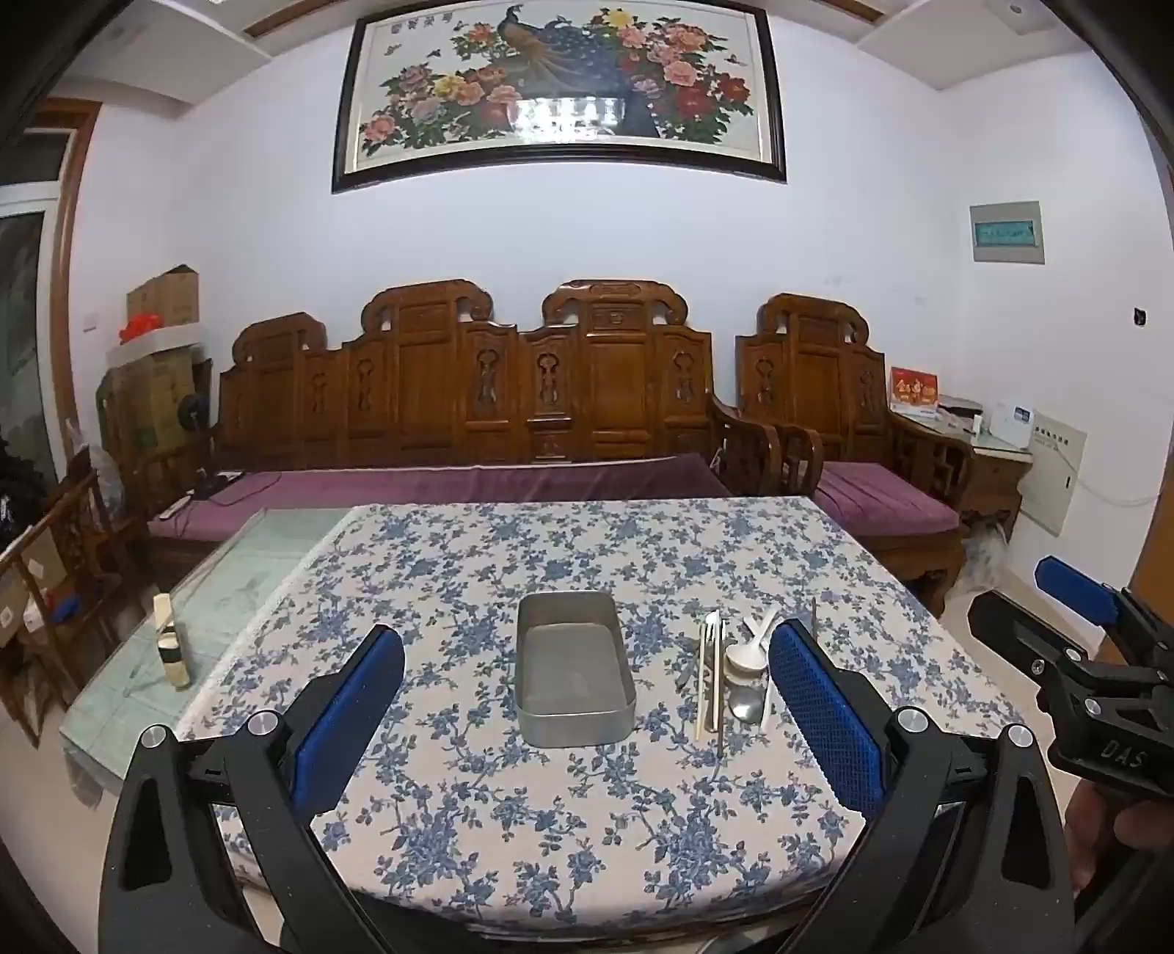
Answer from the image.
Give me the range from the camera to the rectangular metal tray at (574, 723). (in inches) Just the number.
16

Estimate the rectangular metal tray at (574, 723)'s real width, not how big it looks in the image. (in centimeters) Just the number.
14

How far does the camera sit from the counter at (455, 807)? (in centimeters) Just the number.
33

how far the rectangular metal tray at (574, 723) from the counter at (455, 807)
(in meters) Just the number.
0.14

